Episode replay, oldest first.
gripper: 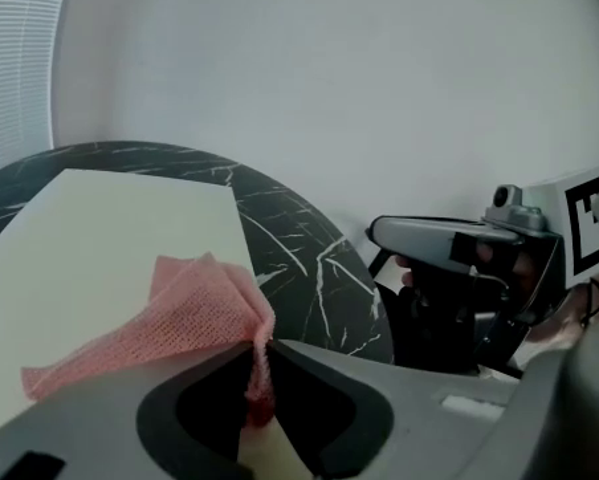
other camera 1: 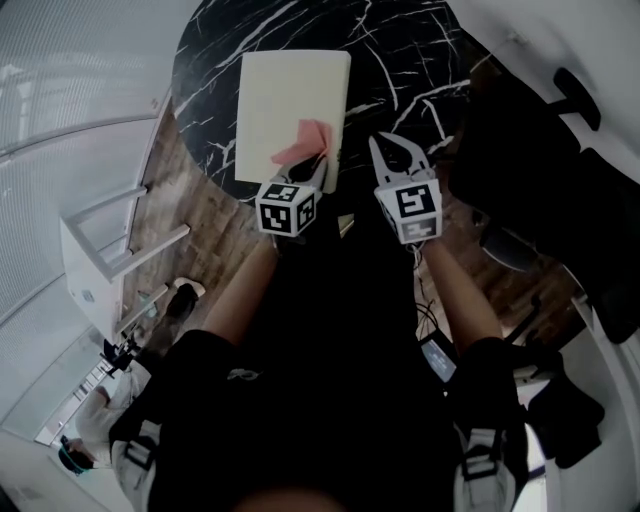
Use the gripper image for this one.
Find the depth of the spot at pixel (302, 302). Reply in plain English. The camera sees the spot at pixel (302, 302) at a depth of 252 mm.
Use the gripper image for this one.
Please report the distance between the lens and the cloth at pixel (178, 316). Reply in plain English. The camera is separated from the cloth at pixel (178, 316) by 102 mm.
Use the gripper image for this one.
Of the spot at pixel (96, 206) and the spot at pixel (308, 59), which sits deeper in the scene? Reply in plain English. Of the two, the spot at pixel (96, 206) and the spot at pixel (308, 59), the farther is the spot at pixel (308, 59).
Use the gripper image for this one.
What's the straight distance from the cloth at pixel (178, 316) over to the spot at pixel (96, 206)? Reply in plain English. The cloth at pixel (178, 316) and the spot at pixel (96, 206) sit about 162 mm from each other.
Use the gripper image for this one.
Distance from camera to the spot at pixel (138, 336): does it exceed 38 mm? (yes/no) Yes
